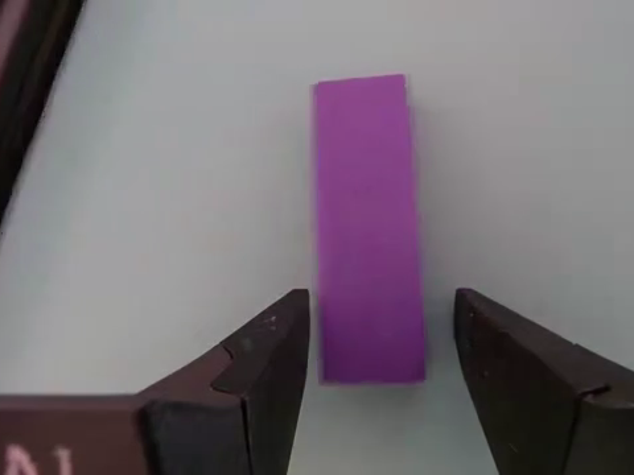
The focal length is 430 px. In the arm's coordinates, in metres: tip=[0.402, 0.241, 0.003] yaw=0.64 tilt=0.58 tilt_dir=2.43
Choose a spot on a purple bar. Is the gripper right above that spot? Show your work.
Purple bar: pixel (370, 227)
Going straight down, the gripper lands at: (382, 315)
Error right in the picture ≈ -0.002 m
Error up in the picture ≈ 0.019 m
Picture right, in the arm's axes = (cos(yaw), sin(yaw)) = (cos(0.64), sin(0.64)) = (0.802, 0.597)
Picture up, in the arm's axes = (-sin(yaw), cos(yaw)) = (-0.597, 0.802)
Move = error right * picture right + error up * picture up = -0.002 * (0.802, 0.597) + 0.019 * (-0.597, 0.802) = (-0.013, 0.014) m
Goal = tip + move = (0.402, 0.241) + (-0.013, 0.014) = (0.389, 0.255) m
Length of the move = sqrt((-0.013)^2 + 0.014^2) = 0.019 m
Lined up (within 0.02 m)? 0.019 < 0.02, so yes
